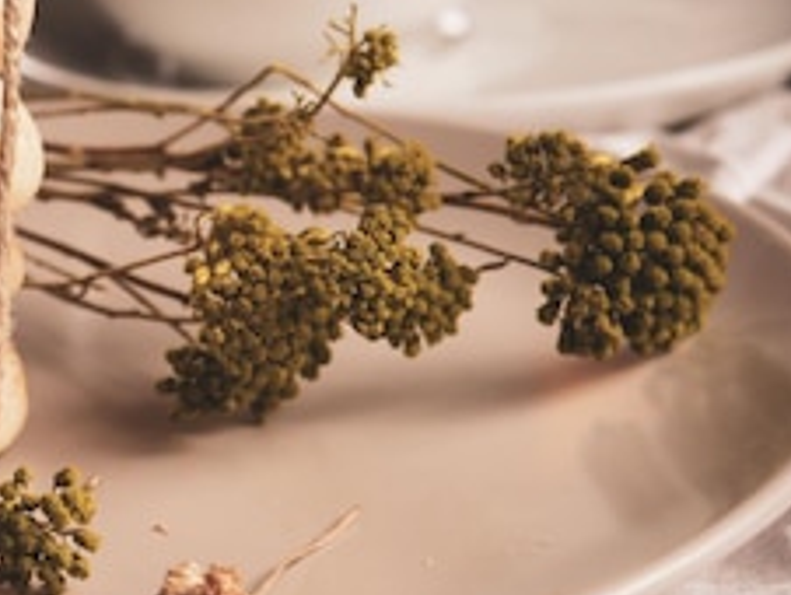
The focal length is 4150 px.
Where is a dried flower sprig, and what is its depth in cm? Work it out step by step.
Location: (358, 232)
Edges: (22, 225), (729, 246)
Apparent span = √((729 - 22)² + (246 - 225)²) = 707 px
Actual span ≈ 10.5 cm
Depth = focal length · actual span / apparent span = 4150 · 10.5 / 707 = 61.6 cm
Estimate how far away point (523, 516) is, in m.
0.561
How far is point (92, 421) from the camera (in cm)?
61.2
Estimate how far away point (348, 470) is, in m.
0.581
